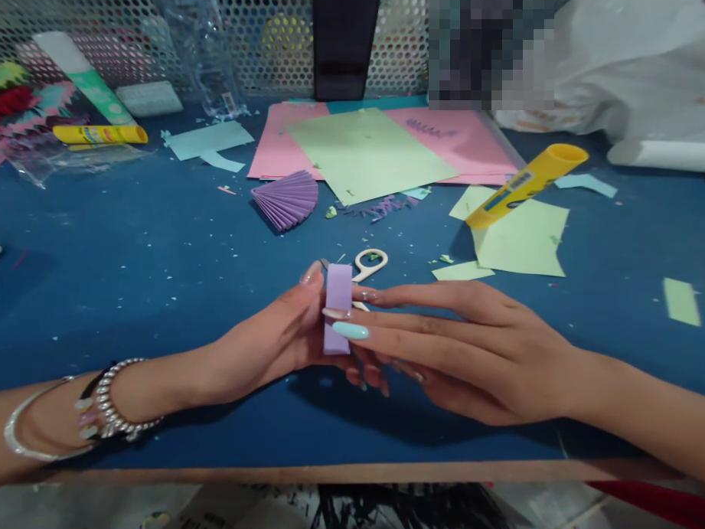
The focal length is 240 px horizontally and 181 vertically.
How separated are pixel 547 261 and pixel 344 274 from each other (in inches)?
8.38

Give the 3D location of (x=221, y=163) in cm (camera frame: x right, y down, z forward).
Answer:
(-16.3, -16.7, 27.6)

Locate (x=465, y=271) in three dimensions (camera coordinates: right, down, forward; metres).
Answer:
(0.101, 0.009, 0.237)

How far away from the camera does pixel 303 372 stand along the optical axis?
17.2cm

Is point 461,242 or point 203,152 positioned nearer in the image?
point 461,242

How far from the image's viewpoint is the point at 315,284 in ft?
0.420

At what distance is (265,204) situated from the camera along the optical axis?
0.236 meters

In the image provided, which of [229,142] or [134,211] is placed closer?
[134,211]

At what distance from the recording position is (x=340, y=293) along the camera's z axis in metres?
0.145

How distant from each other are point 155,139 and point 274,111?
0.176m

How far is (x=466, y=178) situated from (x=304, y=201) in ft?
0.637

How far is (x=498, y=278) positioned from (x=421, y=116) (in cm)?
32.5

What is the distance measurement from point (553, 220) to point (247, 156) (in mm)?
363

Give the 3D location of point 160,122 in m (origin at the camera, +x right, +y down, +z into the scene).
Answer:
(-0.280, -0.274, 0.310)

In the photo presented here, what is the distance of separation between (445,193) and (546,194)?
0.118 m

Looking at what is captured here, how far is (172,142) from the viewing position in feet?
0.944

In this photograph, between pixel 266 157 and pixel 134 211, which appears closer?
pixel 134 211

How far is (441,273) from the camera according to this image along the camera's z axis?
23.3 centimetres

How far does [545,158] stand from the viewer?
0.599ft

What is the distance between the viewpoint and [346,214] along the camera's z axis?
257 mm

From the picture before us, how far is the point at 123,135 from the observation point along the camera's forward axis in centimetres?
26.3
